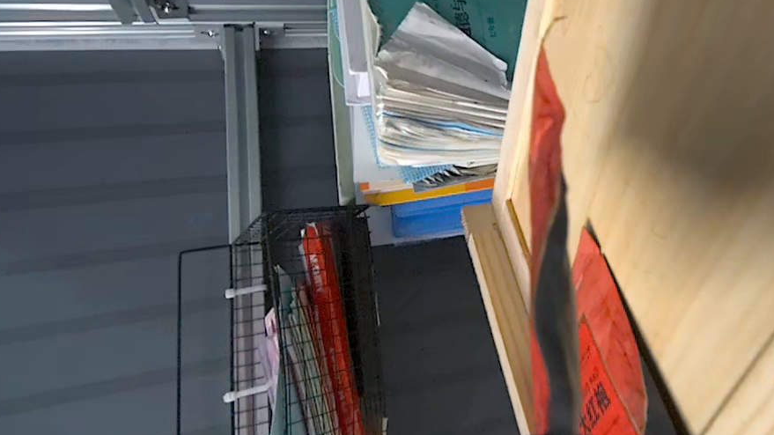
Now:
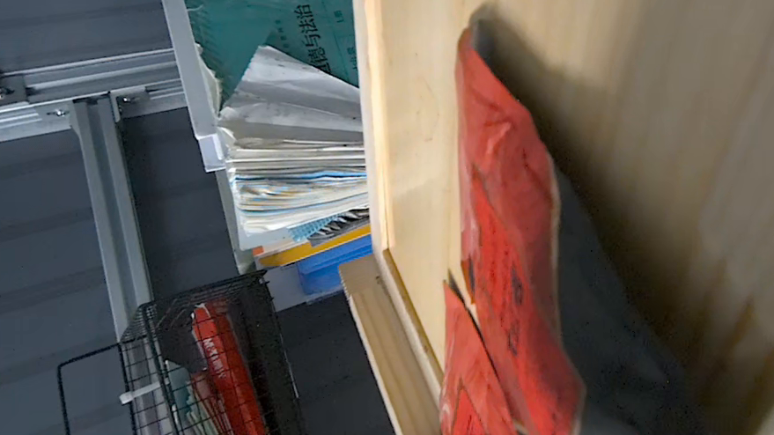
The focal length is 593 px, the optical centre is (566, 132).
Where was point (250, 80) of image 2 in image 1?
[404, 30]
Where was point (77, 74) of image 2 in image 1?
[231, 2]
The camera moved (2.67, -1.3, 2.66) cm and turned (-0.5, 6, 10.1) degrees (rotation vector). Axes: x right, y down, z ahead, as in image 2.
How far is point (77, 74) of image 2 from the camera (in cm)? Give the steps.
In image 1: (231, 2)
Lens distortion: small, but non-square pixels can throw off triangulation
Estimated depth ≈ 57.9 cm
